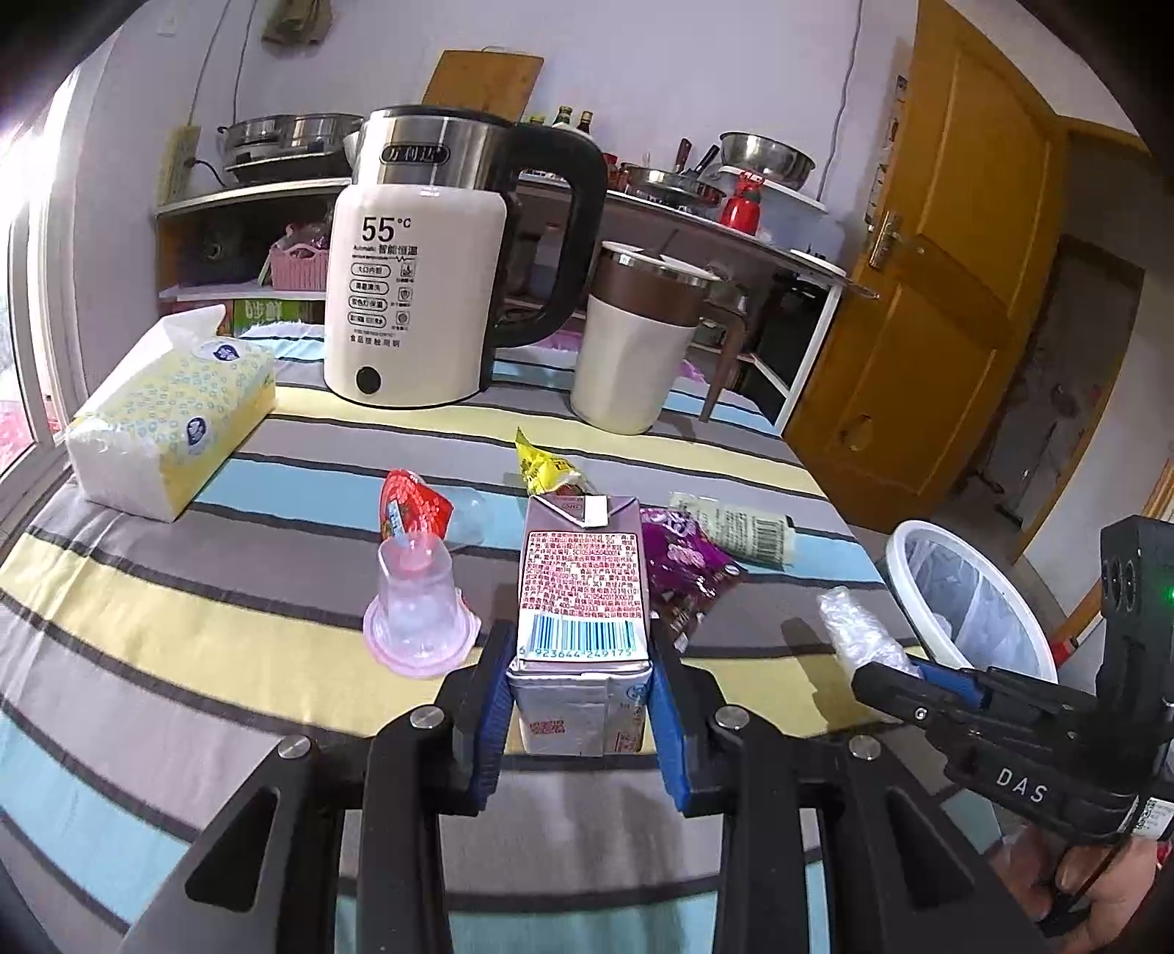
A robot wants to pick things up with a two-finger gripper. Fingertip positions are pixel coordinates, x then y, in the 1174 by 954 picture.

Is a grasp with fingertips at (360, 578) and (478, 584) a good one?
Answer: Yes

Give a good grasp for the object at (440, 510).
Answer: [[360, 569], [477, 566]]

